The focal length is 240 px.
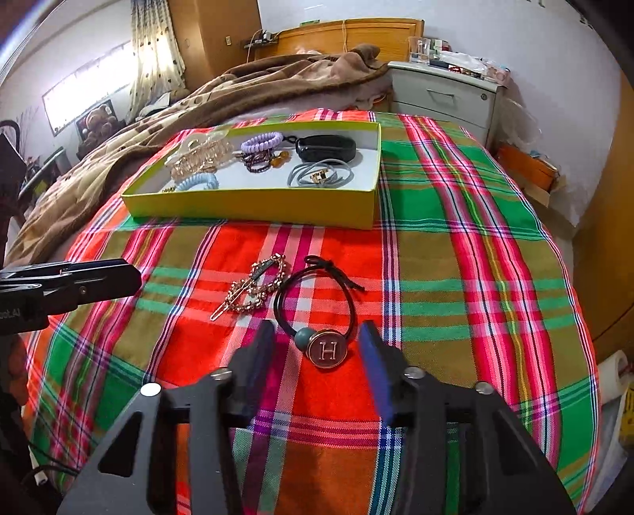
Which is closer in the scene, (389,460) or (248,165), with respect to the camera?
(389,460)

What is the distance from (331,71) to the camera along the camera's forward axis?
0.713m

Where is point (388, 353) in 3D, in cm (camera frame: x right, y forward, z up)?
(2.9, 8.9, -3.4)

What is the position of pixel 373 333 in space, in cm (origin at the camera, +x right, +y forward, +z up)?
(2.6, 10.3, -3.0)

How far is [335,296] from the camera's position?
0.467 feet

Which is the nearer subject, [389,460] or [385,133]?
[389,460]

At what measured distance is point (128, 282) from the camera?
0.361 ft

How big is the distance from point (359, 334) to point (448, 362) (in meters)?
0.052

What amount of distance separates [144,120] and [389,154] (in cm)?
157.9

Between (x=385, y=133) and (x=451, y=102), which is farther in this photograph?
(x=451, y=102)

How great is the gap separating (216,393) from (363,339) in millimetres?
68

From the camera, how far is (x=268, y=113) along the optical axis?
549 mm

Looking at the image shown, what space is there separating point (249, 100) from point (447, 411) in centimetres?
73.4

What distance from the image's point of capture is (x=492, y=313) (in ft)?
0.395

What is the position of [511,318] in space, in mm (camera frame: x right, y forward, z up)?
(124, 115, -33)

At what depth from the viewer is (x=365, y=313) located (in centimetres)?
13.3

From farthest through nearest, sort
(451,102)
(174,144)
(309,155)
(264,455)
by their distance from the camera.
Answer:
(451,102)
(174,144)
(309,155)
(264,455)

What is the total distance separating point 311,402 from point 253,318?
2.33 inches

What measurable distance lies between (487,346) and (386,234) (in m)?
0.102

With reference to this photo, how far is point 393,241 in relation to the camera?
163mm

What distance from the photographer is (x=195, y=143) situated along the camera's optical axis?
0.264 metres

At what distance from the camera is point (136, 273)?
4.52 inches

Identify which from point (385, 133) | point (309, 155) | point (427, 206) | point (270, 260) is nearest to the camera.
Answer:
point (270, 260)
